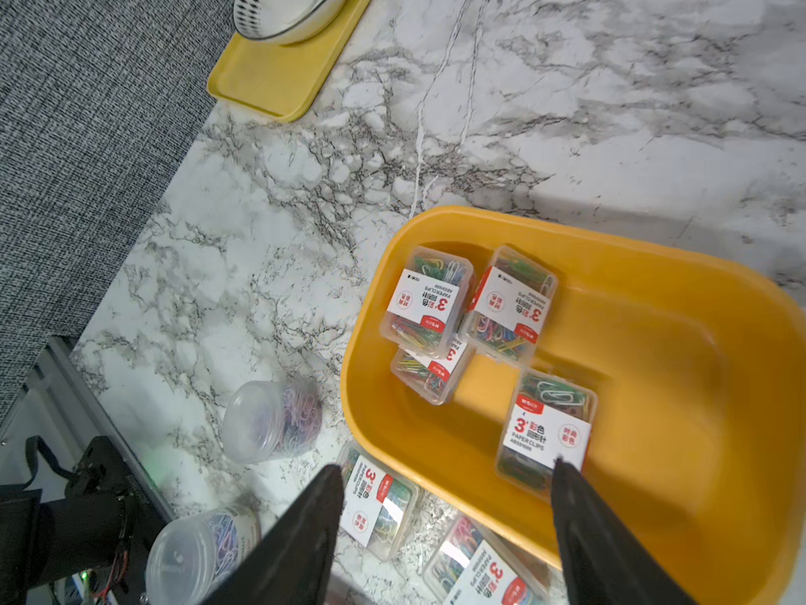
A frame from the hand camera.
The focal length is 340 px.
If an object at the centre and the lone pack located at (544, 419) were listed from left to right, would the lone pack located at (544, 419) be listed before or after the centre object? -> after
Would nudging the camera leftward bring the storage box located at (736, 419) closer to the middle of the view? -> no
